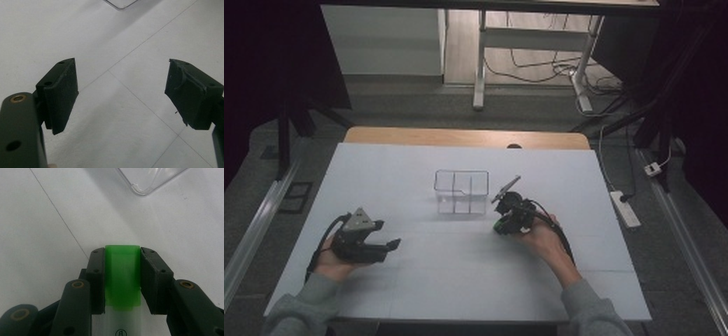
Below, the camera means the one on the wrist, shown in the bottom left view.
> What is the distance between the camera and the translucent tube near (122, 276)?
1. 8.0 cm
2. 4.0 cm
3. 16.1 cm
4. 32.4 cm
1.
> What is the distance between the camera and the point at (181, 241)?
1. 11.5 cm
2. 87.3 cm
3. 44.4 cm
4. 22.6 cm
1.
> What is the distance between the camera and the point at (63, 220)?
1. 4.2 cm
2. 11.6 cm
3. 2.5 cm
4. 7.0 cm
2.
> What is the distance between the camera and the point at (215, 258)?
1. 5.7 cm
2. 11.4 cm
2.
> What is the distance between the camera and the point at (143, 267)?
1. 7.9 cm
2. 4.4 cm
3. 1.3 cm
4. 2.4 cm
1.
